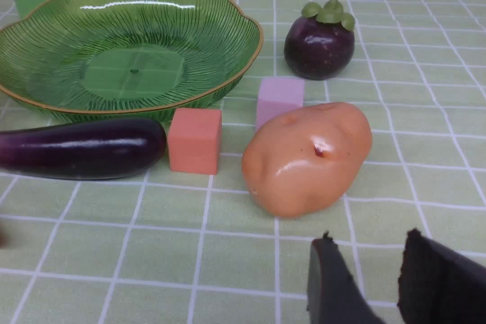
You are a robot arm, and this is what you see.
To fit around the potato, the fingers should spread 8.4 centimetres.
